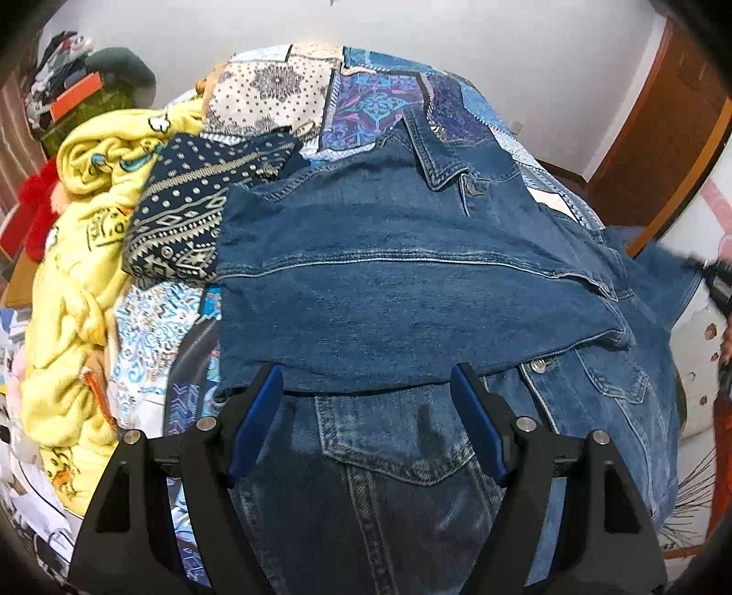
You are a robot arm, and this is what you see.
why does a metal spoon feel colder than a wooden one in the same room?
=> Metal conducts heat away from your hand faster than wood does, even though both are at the same temperature.
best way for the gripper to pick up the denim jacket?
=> Pinch a thick fold such as the collar and lift slowly so the loose fabric doesn't snag.
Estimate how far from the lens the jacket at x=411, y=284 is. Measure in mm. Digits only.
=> 211
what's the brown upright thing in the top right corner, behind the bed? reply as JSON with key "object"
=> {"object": "door"}
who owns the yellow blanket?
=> Can't tell from the photo.
